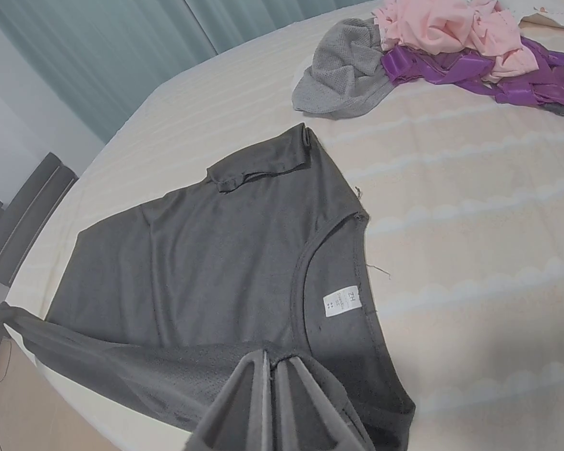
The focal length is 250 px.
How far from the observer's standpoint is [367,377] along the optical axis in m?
0.159

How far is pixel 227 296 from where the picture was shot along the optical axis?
245 millimetres

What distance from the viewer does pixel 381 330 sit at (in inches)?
7.03

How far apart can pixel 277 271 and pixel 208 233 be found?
4.60 inches

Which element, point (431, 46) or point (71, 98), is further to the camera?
point (71, 98)

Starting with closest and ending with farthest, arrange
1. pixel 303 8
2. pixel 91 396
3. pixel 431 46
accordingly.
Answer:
pixel 91 396
pixel 431 46
pixel 303 8

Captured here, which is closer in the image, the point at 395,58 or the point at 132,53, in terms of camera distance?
the point at 395,58

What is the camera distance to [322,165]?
0.953 ft

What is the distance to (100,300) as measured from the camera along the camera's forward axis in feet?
1.036

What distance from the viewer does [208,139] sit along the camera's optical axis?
19.23 inches

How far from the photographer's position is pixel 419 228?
0.703 ft

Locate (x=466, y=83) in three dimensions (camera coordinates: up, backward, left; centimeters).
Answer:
(21.0, -29.4, -27.9)

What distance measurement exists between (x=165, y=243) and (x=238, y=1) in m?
1.482

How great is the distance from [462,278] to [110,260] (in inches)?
18.80

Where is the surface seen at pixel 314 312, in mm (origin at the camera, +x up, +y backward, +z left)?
(-75, -208, -29)

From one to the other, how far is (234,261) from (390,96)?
33.5 centimetres

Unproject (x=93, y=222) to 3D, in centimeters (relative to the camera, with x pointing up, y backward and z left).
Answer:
(0.7, -50.7, 45.5)

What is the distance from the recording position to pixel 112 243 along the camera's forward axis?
0.396 m

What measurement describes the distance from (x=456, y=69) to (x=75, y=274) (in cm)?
75.6

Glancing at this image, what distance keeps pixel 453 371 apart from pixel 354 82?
358 millimetres

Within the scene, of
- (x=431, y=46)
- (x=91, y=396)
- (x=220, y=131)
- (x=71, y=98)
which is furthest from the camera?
(x=71, y=98)

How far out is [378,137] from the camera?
30.2cm

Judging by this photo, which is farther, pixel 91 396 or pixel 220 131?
pixel 220 131
